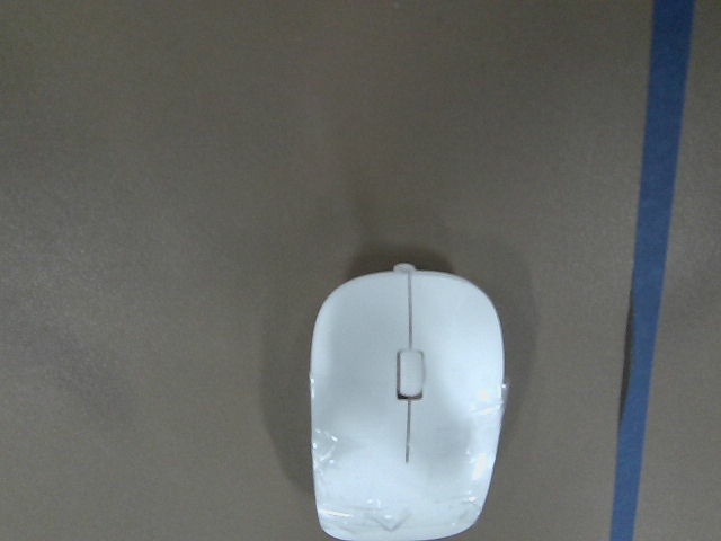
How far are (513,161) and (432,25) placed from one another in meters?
0.042

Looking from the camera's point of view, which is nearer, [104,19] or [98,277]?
[104,19]

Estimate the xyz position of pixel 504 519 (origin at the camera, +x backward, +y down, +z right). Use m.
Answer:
(-0.212, 0.100, 0.058)

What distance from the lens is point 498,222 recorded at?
152mm

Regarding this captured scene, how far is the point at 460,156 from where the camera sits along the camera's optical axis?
0.142 meters

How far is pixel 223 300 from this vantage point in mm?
159

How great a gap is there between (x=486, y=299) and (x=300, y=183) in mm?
62

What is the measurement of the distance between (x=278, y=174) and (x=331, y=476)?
0.093 metres

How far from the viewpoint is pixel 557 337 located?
0.172 m

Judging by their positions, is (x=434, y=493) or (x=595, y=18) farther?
(x=434, y=493)

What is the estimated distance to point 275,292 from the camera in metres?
0.159

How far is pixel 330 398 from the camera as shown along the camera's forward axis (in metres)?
0.153

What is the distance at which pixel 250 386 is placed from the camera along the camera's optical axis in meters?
0.175

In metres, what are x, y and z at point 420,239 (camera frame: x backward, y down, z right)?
(-0.153, -0.010, 0.018)

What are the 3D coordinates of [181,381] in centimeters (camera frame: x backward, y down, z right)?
(-17.2, 3.6, -5.9)

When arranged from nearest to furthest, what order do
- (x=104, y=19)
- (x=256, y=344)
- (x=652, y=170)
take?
(x=104, y=19) < (x=652, y=170) < (x=256, y=344)

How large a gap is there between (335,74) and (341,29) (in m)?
0.010

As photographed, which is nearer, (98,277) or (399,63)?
(399,63)

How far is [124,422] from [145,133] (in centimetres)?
10.1

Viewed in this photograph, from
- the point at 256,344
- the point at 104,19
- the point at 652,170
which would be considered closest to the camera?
the point at 104,19

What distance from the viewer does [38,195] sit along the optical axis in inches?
5.56

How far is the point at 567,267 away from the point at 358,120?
78 millimetres

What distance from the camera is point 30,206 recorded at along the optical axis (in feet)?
0.468
